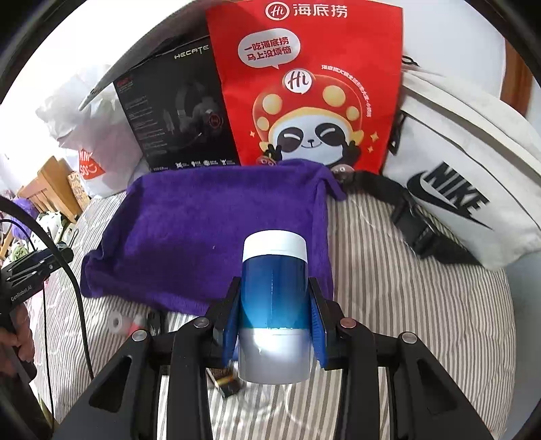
real distance the point at (292, 142) to the point at (161, 129): 9.1 inches
camera proximity the point at (161, 129) vs the point at (313, 316): the point at (313, 316)
direct distance the point at (145, 278)–the point at (270, 352): 9.0 inches
the point at (270, 352) z distance from camera: 3.3 inches
the point at (252, 217) depth from viewpoint: 10.9 inches
